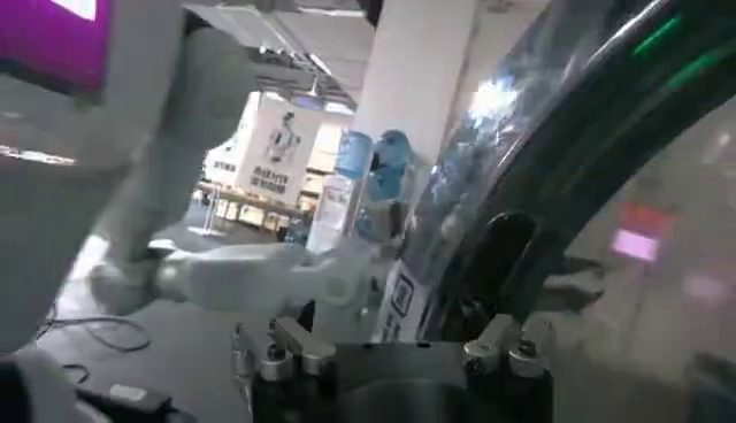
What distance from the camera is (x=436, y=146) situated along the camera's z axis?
327.3cm
